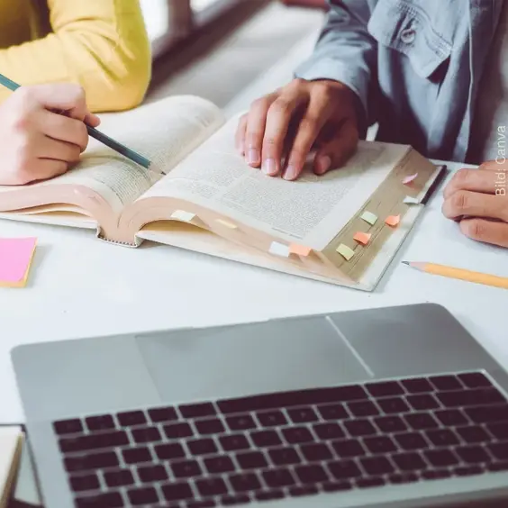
The nearer to the camera, of the pencil at (x=88, y=129) and the laptop trackpad, is the laptop trackpad.
As far as I can tell, the book page at (x=136, y=133) is 838mm from the camera.
Out of the laptop key at (x=94, y=441) and pixel (x=242, y=193), the one further from the camera is pixel (x=242, y=193).
